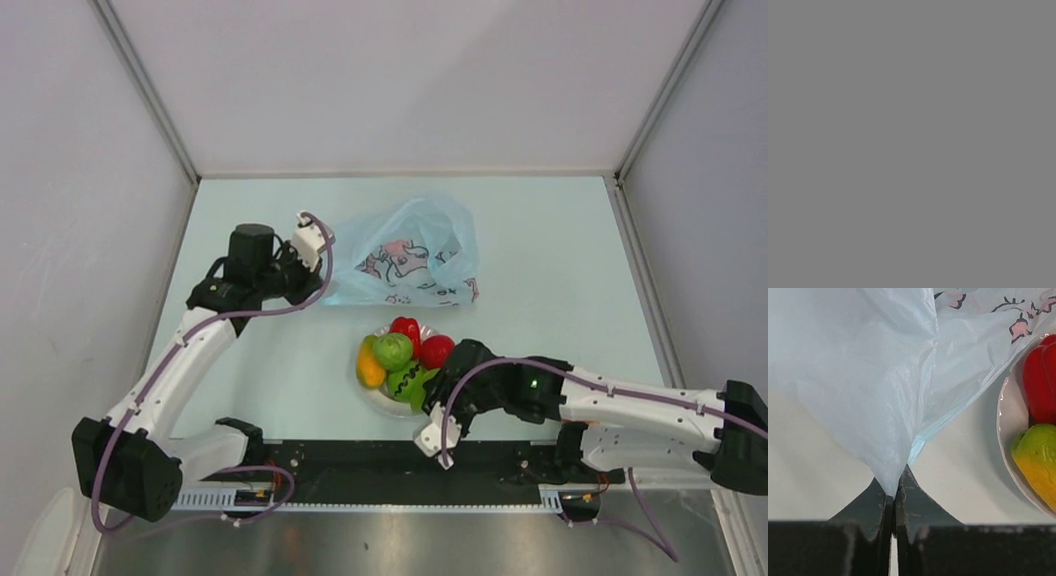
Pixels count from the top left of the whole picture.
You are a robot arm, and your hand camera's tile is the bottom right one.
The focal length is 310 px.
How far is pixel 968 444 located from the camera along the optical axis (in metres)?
0.33

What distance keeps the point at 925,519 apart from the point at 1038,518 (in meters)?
0.28

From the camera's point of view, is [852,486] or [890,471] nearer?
[890,471]

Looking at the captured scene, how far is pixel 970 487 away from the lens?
1.078 feet

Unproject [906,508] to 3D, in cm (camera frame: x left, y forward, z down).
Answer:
(0.2, 9.0, 2.2)

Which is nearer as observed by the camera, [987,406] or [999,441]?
[999,441]

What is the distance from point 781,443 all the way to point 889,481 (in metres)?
0.26

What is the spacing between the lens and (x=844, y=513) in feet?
0.29

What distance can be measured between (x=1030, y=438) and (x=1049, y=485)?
0.04 m

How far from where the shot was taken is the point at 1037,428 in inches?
10.40

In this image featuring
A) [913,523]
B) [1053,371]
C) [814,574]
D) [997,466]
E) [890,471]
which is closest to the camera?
[814,574]

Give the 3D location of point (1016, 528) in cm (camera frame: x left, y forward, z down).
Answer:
(-1.2, 3.5, 1.1)

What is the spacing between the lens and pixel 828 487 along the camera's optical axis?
1.080 feet

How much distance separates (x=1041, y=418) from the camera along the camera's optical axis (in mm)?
285

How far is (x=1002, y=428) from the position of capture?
0.29 m

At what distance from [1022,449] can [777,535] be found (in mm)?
254

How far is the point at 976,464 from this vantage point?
1.085ft

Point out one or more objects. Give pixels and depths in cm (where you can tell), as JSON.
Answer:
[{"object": "plate", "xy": [1008, 422], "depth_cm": 29.7}, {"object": "bag", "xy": [856, 343]}]
